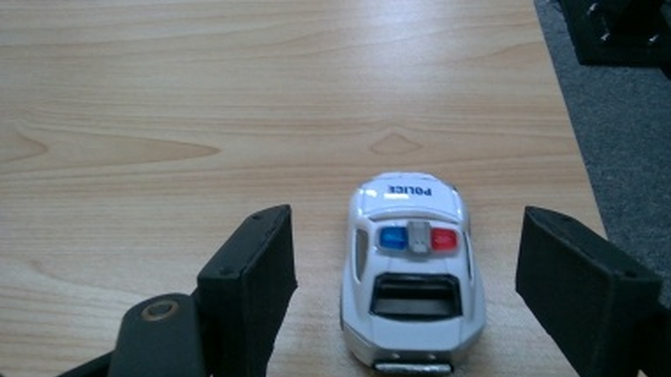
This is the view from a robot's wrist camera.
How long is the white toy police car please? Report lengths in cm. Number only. 6.3
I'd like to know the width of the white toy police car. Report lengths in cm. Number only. 3.7
